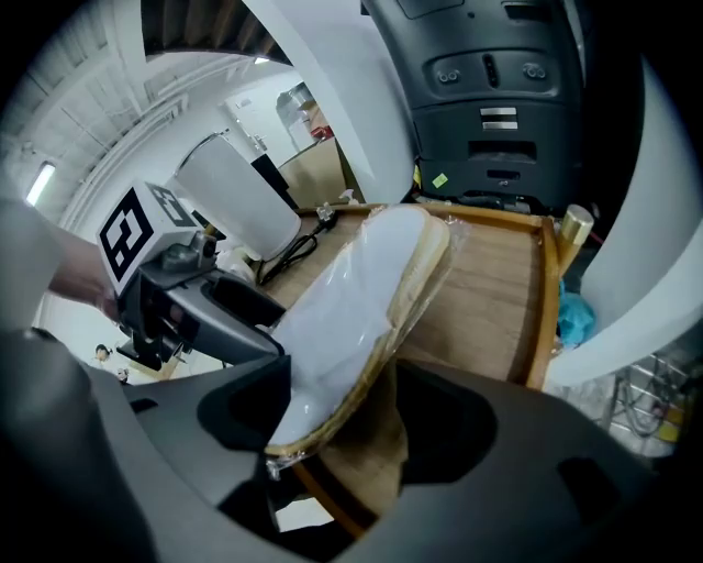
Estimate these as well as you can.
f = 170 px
**Measure the spot at <193, 233> to the spot at <242, 238>, straight line.
[a] 19 cm [b] 9 cm**
[a]

**Not the pixel distance, the real one: how far is the spot at <287, 165> from the spot at <411, 216>?
[a] 87 cm [b] 132 cm**
[a]

**What's the depth of the spot at <287, 165> in this frame?
[a] 345 cm [b] 35 cm [c] 74 cm [d] 160 cm**
[c]

**What's the z-distance of the spot at <309, 256> from the camera?
[a] 9 cm [b] 16 cm [c] 46 cm [d] 27 cm**
[d]

**is the spot at <193, 233> closer than 7 cm to the camera
[a] Yes [b] No**
[b]

**Which is the closer of the two, the spot at <435, 340> or the spot at <211, 265>?
[a] the spot at <211, 265> [b] the spot at <435, 340>**
[b]

